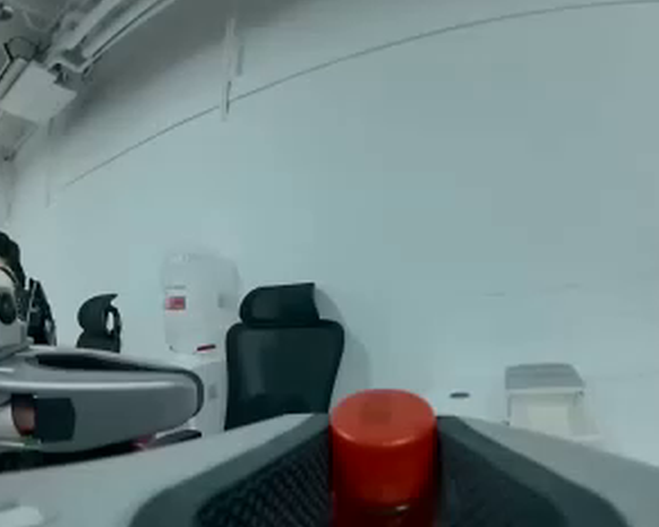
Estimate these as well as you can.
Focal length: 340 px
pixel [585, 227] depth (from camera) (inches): 35.4
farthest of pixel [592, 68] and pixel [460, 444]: pixel [592, 68]
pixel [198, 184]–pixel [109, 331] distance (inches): 34.2
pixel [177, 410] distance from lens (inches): 6.2
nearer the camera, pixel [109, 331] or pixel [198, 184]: pixel [109, 331]
